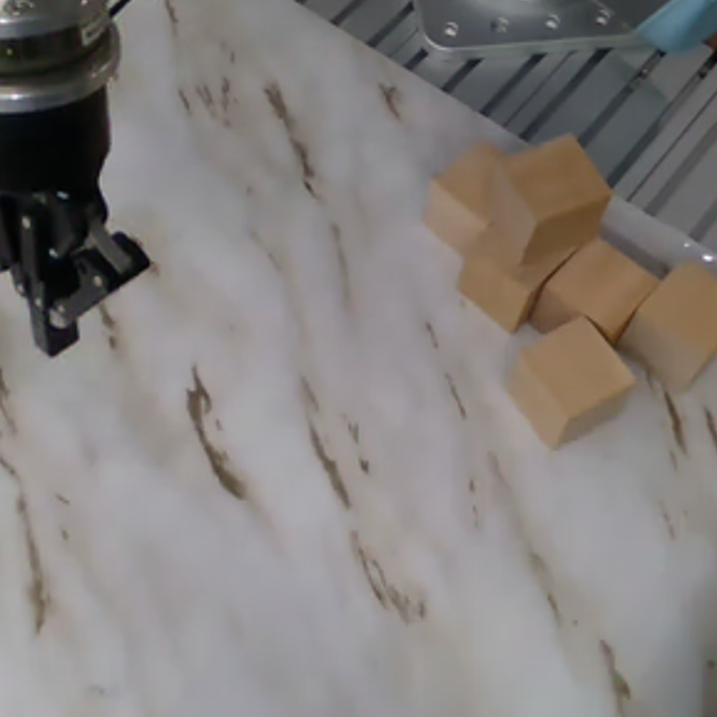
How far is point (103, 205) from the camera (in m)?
0.527
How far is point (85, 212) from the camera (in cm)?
52.6
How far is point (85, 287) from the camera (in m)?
0.538
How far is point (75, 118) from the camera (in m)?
0.494
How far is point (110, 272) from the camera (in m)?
0.523
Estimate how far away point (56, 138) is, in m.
0.492
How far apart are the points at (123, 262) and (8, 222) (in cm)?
6.7
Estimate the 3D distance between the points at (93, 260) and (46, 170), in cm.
5.4
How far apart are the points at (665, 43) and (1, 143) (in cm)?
59.5
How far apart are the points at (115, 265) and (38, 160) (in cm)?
6.1
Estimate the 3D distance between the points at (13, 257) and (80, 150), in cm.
8.6
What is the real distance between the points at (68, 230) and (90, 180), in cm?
2.6
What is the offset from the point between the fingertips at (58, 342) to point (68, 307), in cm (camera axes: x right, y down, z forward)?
1.7, -1.8, -5.6
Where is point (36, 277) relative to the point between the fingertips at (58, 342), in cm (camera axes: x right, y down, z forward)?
0.2, -3.3, -6.0
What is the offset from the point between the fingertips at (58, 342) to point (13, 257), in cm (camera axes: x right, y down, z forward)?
-1.1, -4.3, -5.2
